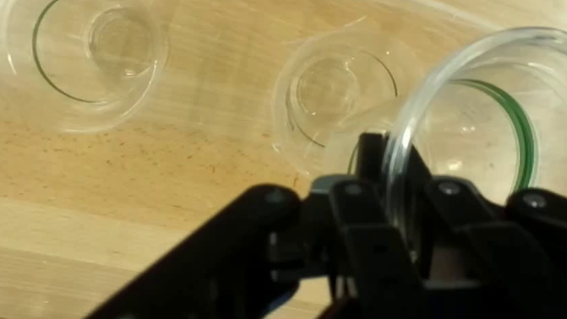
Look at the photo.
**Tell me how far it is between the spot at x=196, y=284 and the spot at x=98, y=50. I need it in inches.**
About 12.9 inches.

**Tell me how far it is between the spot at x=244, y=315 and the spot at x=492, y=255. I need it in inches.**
About 2.0 inches.

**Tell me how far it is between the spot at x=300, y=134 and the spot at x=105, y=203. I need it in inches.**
About 6.5 inches.

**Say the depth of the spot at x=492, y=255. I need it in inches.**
About 3.6 inches.

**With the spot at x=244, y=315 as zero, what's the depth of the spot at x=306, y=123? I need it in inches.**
About 11.6 inches.

